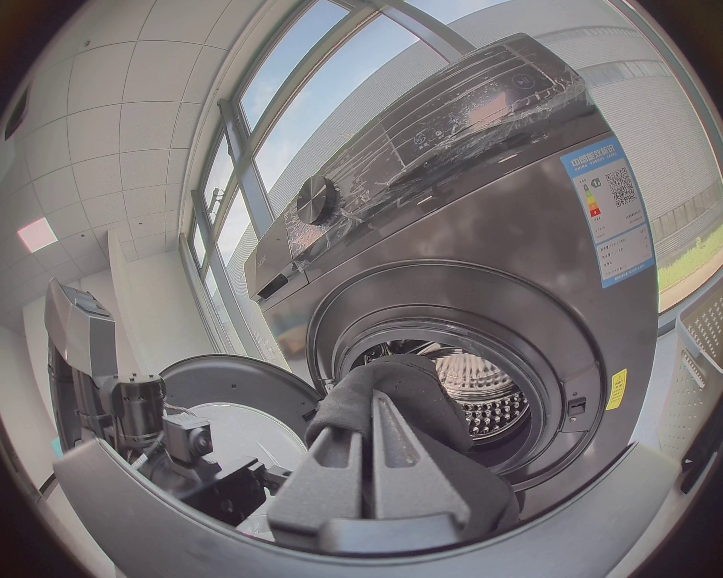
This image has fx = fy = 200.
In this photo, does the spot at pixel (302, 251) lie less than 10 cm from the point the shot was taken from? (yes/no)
no
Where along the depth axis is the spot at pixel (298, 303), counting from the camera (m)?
Roughly 0.312 m from the viewpoint.
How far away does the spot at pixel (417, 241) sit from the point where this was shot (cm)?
It's roughly 17.7 cm from the lens.
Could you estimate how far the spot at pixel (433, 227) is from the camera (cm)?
Maybe 16.5 cm.
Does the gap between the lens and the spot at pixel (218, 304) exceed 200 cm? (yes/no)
yes
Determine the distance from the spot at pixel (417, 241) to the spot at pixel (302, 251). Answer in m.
Around 0.153 m.
